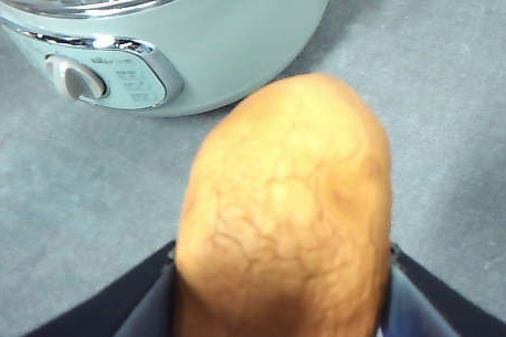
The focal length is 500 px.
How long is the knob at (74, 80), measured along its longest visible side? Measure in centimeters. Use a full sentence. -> The real-world length of the knob at (74, 80) comes to approximately 4.1 cm.
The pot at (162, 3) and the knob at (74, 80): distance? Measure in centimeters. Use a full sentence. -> In the real scene, the pot at (162, 3) and the knob at (74, 80) are separated by 9.2 cm, point to point.
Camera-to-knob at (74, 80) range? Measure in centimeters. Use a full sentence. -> The knob at (74, 80) sits 32.5 cm from the camera.
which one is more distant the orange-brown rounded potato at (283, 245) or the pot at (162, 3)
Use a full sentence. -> Between the orange-brown rounded potato at (283, 245) and the pot at (162, 3), the one lying at greater depth is the pot.
